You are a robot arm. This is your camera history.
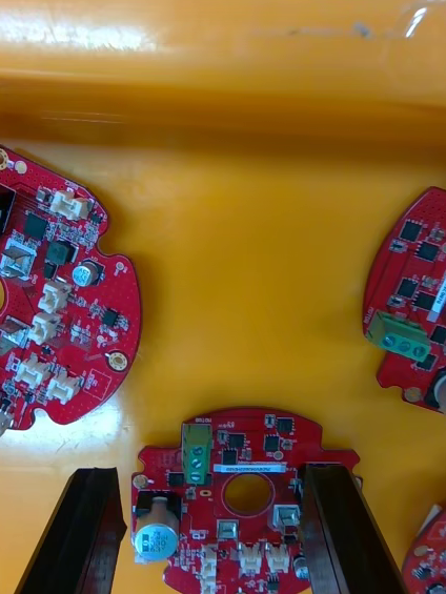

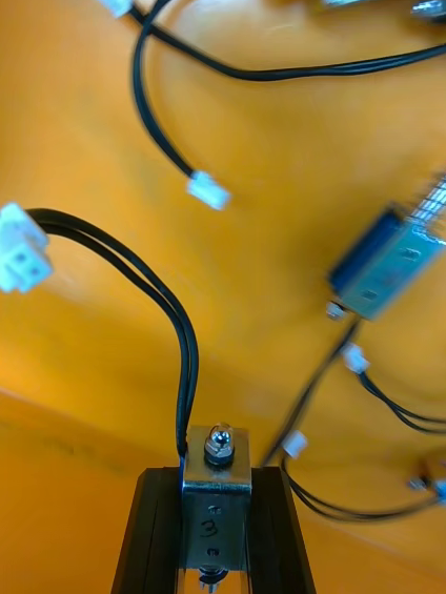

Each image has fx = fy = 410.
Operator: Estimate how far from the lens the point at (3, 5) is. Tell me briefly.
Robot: Depth: 94 mm.
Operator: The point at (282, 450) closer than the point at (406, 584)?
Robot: Yes
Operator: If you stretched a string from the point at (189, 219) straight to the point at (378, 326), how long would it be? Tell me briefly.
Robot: That's roughly 72 mm.
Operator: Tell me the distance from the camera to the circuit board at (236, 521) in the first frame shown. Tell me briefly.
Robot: Around 167 mm.
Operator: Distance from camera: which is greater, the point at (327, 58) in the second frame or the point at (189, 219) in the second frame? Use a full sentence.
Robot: The point at (189, 219) in the second frame, it's more distant.
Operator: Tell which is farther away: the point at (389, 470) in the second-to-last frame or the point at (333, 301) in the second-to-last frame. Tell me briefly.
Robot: Probably the point at (389, 470) in the second-to-last frame.
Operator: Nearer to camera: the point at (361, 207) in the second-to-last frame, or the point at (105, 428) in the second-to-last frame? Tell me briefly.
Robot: The point at (361, 207) in the second-to-last frame is nearer.
